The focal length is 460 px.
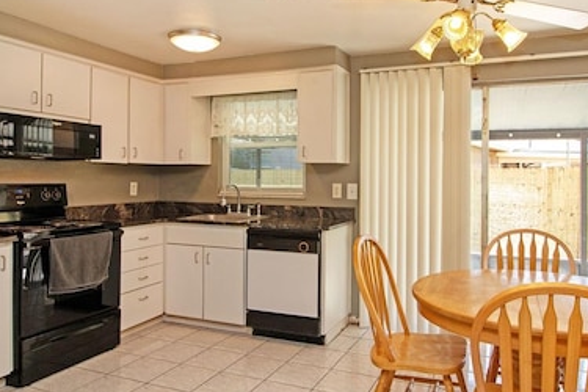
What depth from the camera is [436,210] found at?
349 centimetres

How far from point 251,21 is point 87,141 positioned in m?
1.46

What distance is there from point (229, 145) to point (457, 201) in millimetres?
2158

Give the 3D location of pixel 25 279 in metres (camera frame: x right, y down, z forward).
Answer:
(-1.54, 0.48, 2.82)

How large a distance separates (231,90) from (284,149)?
2.27 feet

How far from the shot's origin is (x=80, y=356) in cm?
314

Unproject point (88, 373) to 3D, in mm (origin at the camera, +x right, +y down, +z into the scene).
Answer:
(-1257, 1096, 2986)

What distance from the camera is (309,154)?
3706mm

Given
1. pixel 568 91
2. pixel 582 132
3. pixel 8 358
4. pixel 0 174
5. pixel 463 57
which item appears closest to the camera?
pixel 463 57

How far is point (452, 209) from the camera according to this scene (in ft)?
11.2

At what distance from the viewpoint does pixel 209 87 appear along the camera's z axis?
4071mm

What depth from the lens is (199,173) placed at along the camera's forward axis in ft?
14.8

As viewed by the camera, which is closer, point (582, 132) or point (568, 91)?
point (568, 91)

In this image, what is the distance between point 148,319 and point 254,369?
3.88 feet

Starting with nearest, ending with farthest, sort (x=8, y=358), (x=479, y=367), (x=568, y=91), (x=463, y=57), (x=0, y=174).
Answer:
(x=479, y=367), (x=463, y=57), (x=8, y=358), (x=0, y=174), (x=568, y=91)

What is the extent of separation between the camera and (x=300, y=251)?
3.41m

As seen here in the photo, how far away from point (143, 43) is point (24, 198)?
4.69 ft

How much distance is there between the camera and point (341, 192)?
3.86 meters

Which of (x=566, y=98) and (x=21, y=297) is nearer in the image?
(x=21, y=297)

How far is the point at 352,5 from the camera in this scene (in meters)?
2.74

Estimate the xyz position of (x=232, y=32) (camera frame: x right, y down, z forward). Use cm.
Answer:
(-43, -118, 333)

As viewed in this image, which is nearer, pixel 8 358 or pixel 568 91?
pixel 8 358

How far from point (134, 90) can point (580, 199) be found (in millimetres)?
4609
